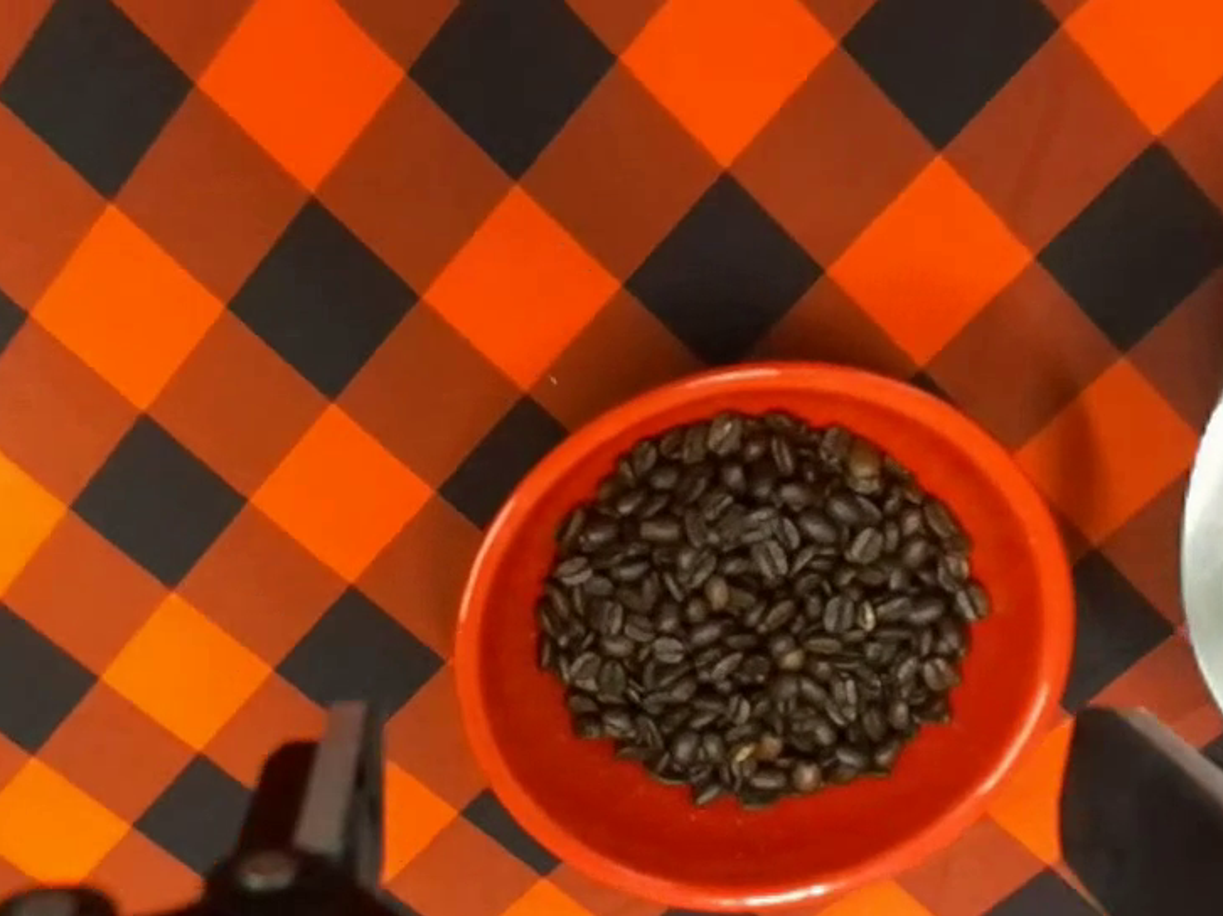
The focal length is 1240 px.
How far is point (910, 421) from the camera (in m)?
0.307
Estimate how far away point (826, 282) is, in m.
0.341
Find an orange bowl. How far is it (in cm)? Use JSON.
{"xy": [689, 856], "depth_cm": 36.8}
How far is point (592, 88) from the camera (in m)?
0.322
